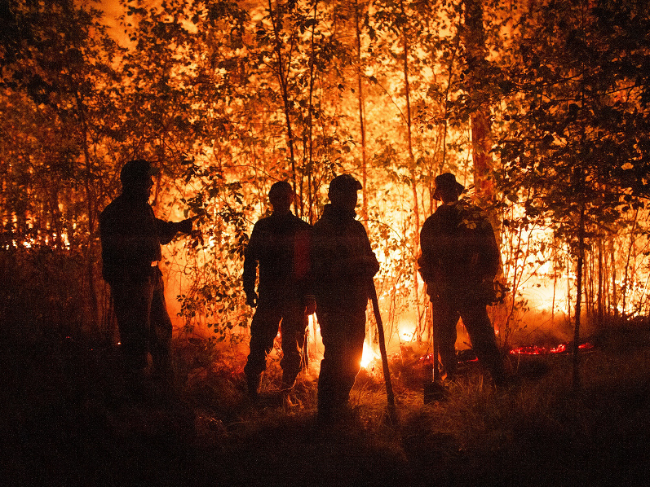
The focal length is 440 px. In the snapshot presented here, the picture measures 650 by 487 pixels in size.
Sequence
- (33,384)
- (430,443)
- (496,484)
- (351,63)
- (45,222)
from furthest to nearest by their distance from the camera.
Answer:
1. (45,222)
2. (351,63)
3. (33,384)
4. (430,443)
5. (496,484)

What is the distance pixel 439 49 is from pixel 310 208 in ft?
8.35

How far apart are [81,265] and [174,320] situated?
2.30 meters

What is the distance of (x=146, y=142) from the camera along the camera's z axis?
5485 mm

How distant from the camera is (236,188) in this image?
4516mm

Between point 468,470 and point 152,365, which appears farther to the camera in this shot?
point 152,365

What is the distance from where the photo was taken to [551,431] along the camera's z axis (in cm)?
323

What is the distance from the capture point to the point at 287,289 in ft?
14.4

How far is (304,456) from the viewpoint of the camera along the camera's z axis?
11.0 feet

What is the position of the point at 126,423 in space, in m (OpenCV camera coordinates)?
(-1.70, 1.54, 3.67)

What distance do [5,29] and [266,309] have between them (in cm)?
324

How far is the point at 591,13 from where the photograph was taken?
2.90 metres

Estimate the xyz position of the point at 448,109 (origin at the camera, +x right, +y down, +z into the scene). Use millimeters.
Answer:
(1037, -1134, 3720)

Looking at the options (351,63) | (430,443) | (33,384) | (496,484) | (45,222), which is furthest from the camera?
(45,222)

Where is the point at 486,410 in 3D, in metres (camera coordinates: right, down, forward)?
(1.31, 1.36, 3.59)

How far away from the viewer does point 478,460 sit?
304cm

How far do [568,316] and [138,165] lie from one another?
6.75 m

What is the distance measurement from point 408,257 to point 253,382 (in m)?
2.86

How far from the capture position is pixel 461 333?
673 cm

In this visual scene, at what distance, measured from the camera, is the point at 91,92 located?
4.91 metres

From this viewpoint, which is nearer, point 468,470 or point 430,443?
point 468,470

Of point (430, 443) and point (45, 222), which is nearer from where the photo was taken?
point (430, 443)

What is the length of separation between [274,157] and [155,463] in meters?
3.82
